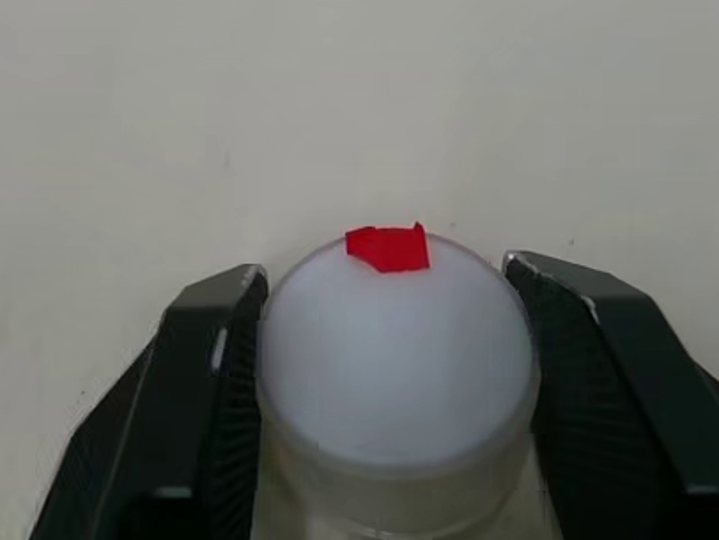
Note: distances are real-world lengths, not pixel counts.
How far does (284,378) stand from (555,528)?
0.129 ft

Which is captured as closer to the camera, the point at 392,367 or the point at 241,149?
the point at 392,367

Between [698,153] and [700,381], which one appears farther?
[698,153]

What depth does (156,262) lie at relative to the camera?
0.109 metres

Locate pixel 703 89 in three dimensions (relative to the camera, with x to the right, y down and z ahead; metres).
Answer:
(0.062, -0.033, 0.128)

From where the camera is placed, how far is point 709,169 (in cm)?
11.8

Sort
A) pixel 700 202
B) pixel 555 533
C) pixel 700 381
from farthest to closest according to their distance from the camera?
pixel 700 202
pixel 555 533
pixel 700 381

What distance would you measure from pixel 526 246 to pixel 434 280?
2.8 cm

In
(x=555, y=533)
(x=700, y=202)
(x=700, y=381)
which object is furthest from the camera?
(x=700, y=202)

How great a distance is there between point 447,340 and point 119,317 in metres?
0.051

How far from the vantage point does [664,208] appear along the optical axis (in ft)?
0.374

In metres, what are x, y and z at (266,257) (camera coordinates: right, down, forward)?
(-0.015, -0.002, 0.109)

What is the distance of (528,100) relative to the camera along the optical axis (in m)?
0.127

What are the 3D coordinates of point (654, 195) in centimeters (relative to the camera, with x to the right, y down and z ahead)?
(4.7, -1.2, 11.5)

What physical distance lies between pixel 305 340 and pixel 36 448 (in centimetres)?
4.1

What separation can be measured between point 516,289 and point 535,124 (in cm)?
4.0

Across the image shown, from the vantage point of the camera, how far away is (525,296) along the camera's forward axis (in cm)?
9.5

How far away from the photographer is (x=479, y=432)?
0.254 ft

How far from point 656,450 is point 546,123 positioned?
74 millimetres

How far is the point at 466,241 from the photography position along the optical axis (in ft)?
0.363

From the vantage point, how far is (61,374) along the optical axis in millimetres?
99

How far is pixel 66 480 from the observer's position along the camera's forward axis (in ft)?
0.201
